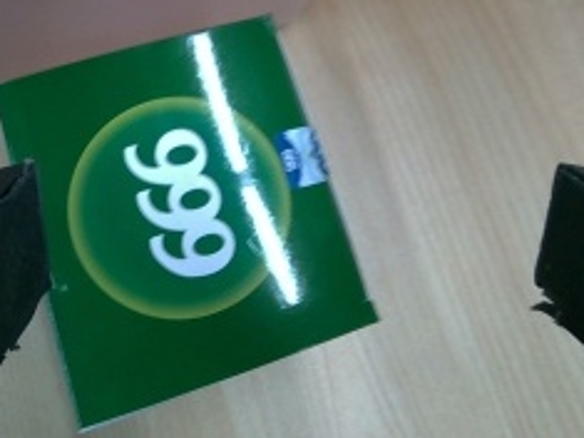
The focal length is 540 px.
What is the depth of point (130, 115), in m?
0.14
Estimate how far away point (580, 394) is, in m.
0.21
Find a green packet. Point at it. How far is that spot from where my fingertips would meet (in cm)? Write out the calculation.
Where the fingertips would meet: pixel (285, 180), depth ≈ 11.2 cm
Green packet: pixel (209, 282), depth ≈ 13.4 cm
Ahead = object depth - fingertip depth = 13.4 - 11.2 = 2.2 cm
Right of the fingertips ≈ -1.7 cm
Down from the fingertips ≈ 2.6 cm
Straight-line distance = √(ahead² + right² + down²) = √(2.2² + (-1.7)² + 2.6²) = 3.8 cm
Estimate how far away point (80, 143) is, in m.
0.14
